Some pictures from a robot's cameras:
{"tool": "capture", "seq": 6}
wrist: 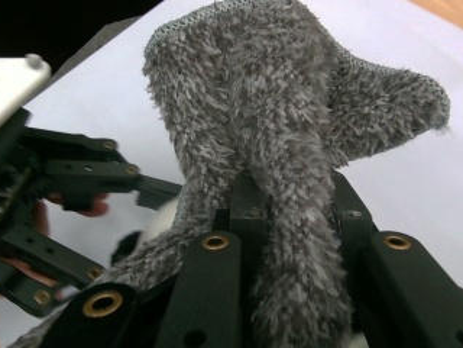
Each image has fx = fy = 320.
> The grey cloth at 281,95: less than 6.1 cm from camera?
No
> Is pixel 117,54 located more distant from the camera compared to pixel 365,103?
Yes
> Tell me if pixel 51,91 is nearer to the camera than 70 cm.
Yes
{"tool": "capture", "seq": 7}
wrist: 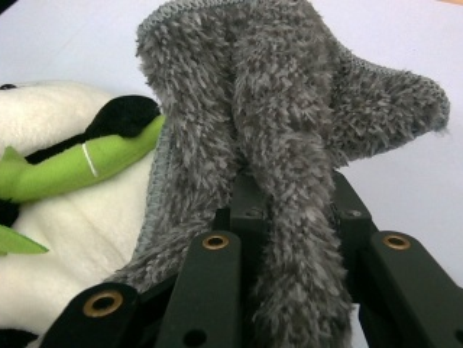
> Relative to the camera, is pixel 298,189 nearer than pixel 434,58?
Yes
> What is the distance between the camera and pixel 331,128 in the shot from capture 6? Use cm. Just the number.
10.6
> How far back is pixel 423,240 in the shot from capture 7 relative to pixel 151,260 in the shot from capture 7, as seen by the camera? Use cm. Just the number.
9.2
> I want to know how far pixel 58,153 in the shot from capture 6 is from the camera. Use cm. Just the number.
19.2
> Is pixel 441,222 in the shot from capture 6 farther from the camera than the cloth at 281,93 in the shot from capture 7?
Yes
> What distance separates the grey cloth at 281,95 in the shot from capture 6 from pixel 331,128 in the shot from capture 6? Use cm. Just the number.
2.7
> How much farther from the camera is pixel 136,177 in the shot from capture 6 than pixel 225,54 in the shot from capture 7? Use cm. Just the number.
10.0
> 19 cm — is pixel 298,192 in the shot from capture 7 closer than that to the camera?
Yes
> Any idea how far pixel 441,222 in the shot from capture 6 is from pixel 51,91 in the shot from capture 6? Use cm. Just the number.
40.8
